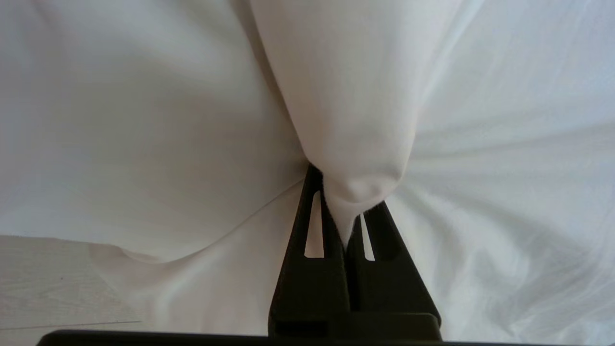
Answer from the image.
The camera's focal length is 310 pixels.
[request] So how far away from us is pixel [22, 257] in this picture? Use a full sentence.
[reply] From where the picture was taken, pixel [22, 257] is about 506 mm away.
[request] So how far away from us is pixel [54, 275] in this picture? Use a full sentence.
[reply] From where the picture was taken, pixel [54, 275] is about 525 mm away.
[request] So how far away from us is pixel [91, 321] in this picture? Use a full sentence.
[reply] From where the picture was taken, pixel [91, 321] is about 551 mm away.
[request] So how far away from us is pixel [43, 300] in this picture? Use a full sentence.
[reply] From where the picture was taken, pixel [43, 300] is about 522 mm away.
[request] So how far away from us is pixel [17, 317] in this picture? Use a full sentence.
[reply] From where the picture was taken, pixel [17, 317] is about 510 mm away.
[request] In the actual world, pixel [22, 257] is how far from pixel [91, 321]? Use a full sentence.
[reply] The 3D distance between pixel [22, 257] and pixel [91, 321] comes to 155 mm.
